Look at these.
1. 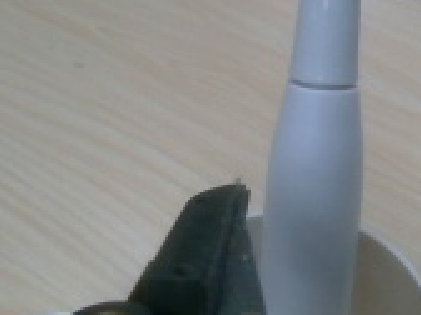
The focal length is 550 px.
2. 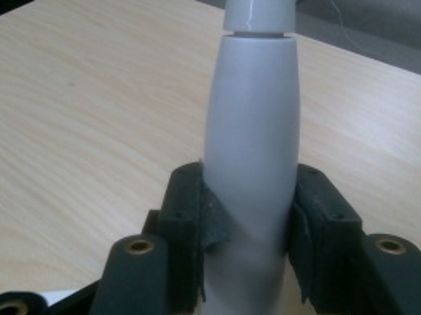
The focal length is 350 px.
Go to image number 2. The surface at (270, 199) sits 8.7 centimetres from the camera.
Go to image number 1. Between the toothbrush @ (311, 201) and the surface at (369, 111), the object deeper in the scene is the surface at (369, 111).
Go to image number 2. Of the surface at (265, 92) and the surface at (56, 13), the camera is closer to the surface at (265, 92).
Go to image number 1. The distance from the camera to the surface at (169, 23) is 41.2 centimetres.
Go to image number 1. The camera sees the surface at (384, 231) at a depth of 26.3 centimetres.
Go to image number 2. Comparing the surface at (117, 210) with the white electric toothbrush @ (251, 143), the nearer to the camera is the white electric toothbrush @ (251, 143).
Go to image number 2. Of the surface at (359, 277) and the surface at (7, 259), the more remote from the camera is the surface at (7, 259).
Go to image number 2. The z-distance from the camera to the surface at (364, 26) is 189.1 centimetres.
